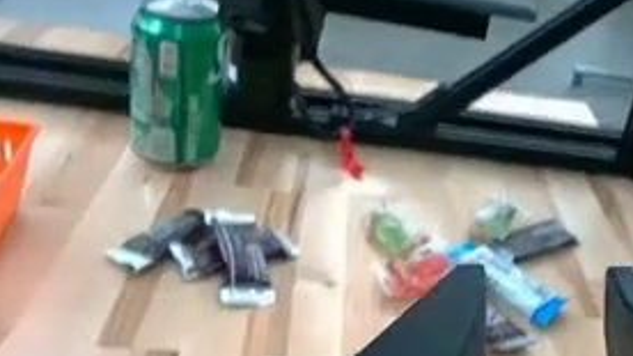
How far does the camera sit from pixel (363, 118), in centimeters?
67.2 cm
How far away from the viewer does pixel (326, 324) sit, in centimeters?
45.7 cm
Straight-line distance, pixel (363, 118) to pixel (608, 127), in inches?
10.1 in
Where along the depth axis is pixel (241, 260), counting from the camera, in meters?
0.488 m
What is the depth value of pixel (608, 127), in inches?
28.2 in
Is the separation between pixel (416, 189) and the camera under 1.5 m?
Yes
